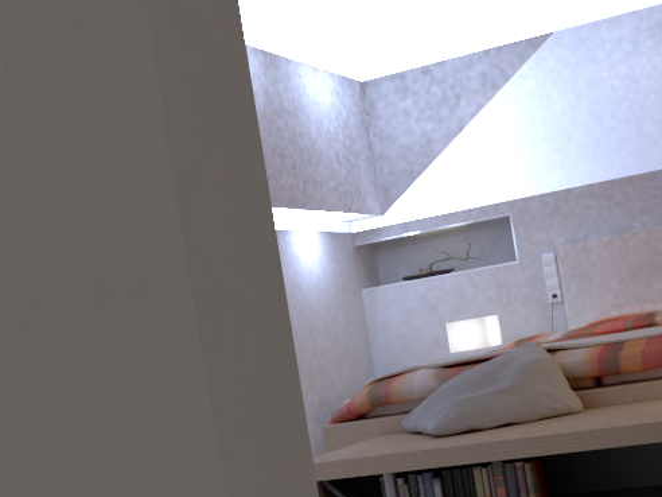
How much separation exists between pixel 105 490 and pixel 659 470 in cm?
254

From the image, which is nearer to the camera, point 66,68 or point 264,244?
point 66,68

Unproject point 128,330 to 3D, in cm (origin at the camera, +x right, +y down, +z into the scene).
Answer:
(-23, 9, 135)

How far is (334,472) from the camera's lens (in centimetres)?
340

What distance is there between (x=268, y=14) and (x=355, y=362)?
212 cm

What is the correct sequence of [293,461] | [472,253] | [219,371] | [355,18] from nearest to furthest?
[219,371] < [293,461] < [355,18] < [472,253]

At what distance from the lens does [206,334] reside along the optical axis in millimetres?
1319

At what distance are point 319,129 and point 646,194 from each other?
1.86 meters

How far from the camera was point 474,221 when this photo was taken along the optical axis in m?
7.08

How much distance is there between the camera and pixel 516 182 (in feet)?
22.9

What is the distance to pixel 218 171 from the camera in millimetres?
1410

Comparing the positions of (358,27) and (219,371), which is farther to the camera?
(358,27)

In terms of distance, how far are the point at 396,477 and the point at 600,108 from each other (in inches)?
152

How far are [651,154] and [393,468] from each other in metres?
3.85

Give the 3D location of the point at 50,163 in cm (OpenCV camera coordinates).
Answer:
(-32, -10, 139)

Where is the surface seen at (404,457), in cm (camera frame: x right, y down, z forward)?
(21, 58, 331)

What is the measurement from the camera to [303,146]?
6.51 metres

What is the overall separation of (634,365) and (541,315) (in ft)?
10.4

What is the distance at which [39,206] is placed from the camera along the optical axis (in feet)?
4.59

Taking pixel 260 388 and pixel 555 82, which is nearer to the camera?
pixel 260 388

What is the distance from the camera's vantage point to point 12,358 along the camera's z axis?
1.42 m

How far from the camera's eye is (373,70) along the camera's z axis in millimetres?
7370

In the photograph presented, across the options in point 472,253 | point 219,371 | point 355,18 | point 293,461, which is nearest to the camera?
point 219,371
